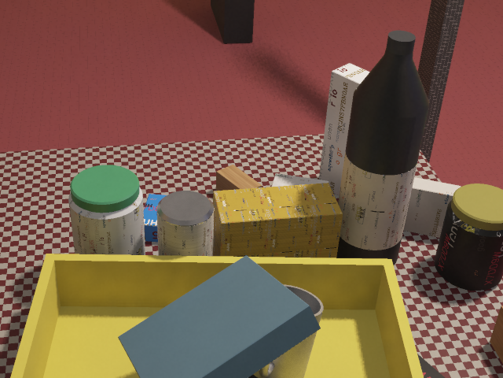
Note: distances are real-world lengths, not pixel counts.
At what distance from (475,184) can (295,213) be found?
0.237 meters

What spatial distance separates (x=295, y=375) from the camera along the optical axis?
2.612 ft

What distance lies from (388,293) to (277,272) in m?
0.129

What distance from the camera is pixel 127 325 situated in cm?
88.8

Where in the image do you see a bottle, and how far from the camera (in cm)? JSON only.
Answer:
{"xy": [382, 153], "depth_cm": 88.2}

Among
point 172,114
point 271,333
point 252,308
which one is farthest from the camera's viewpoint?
point 172,114

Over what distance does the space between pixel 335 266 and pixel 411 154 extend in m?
0.158

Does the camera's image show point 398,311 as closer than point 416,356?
No

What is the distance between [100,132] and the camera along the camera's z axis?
2424 mm

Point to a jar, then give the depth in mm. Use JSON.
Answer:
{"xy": [107, 212], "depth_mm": 864}

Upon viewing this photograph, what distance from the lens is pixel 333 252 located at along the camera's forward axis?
3.144 feet

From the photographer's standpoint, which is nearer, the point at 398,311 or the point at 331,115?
the point at 398,311

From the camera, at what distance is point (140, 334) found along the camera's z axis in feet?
2.538

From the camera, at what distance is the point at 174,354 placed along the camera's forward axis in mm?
710

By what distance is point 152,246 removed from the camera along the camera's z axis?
3.326 feet

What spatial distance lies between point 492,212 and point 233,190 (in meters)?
0.314

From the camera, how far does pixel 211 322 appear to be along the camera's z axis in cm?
73.2

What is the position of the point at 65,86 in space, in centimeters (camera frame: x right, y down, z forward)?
(-64.7, -35.7, 266.0)

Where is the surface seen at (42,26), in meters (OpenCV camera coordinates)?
(-0.836, -0.648, 3.051)
